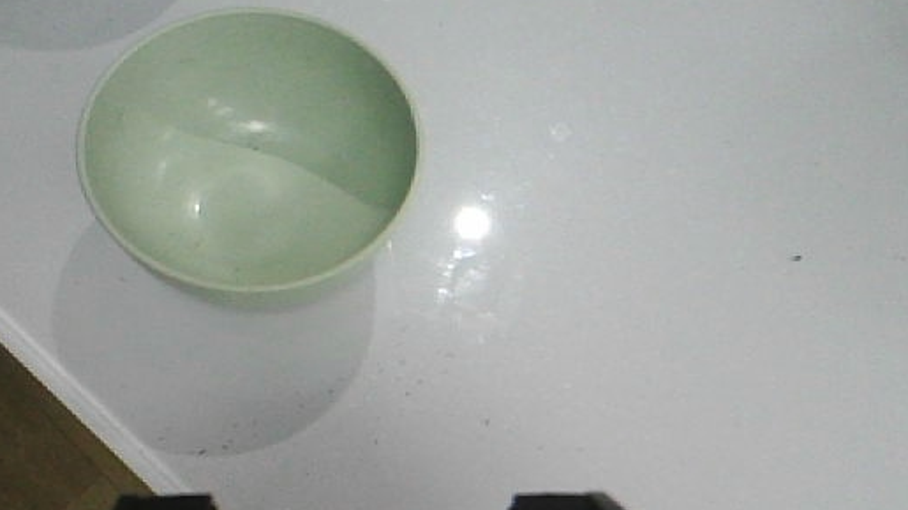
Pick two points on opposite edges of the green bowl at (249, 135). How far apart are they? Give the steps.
Actual span ≈ 12.9 cm
Edge pixels: (80, 151), (416, 151)
Span in pixels = 416 - 80 = 336 px
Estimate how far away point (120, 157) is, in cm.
35.6
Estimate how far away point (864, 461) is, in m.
0.359
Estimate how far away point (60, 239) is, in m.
0.382
